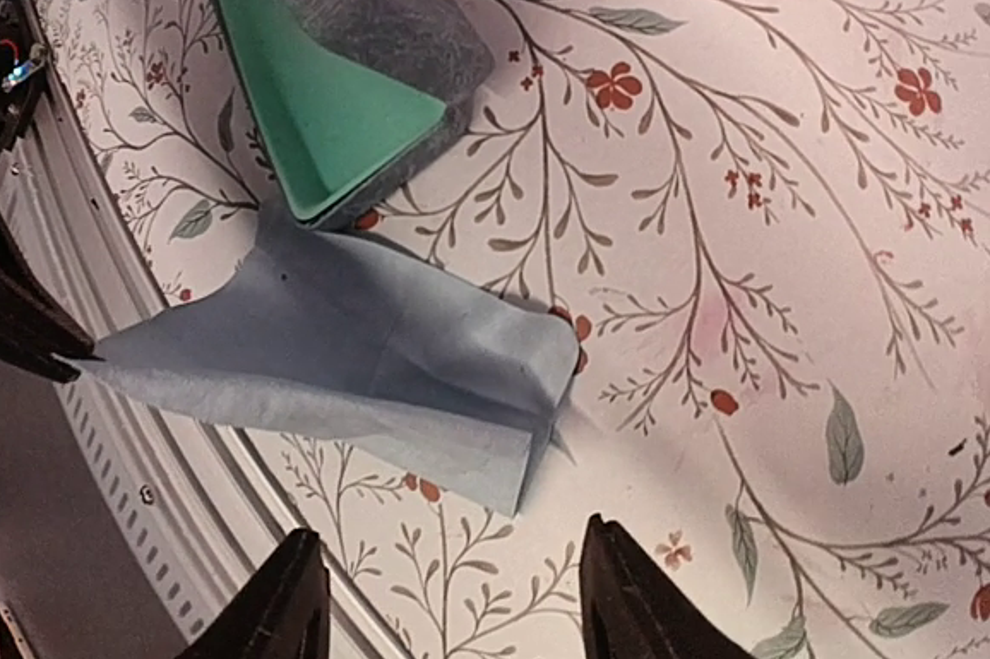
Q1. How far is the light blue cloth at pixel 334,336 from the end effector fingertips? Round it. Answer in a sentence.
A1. The straight-line distance between the gripper tips and the light blue cloth at pixel 334,336 is 11 cm.

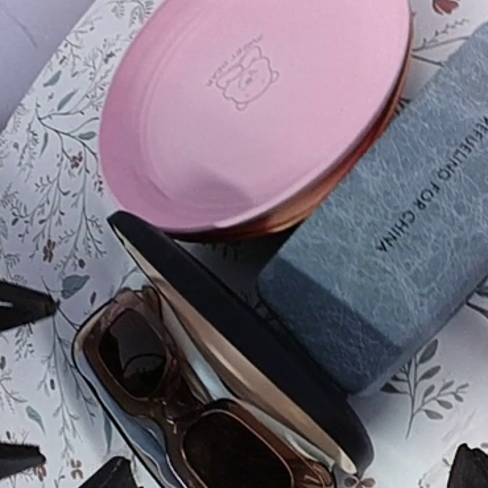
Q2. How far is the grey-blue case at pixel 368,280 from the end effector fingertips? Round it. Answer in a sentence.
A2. The straight-line distance between the gripper tips and the grey-blue case at pixel 368,280 is 8 cm.

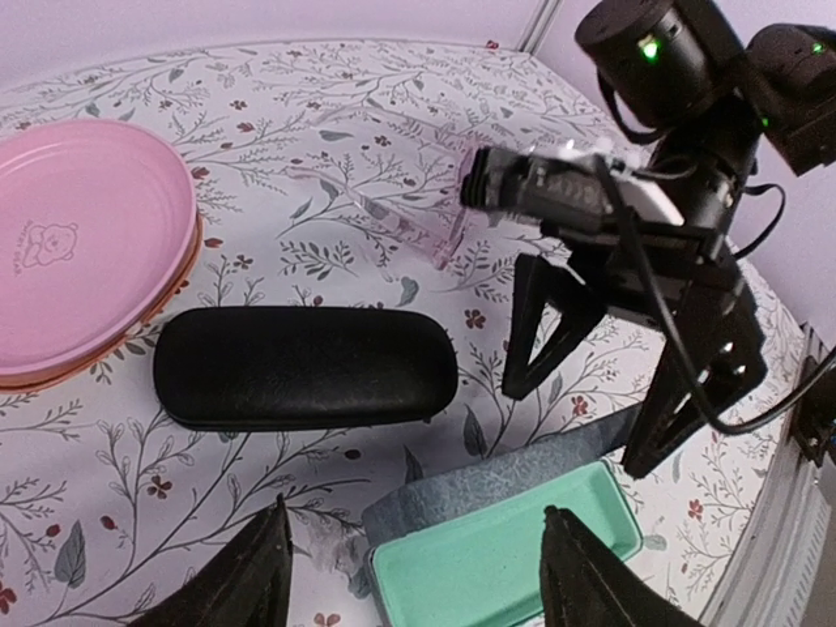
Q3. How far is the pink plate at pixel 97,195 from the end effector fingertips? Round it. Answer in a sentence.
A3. The straight-line distance between the gripper tips and the pink plate at pixel 97,195 is 28 cm.

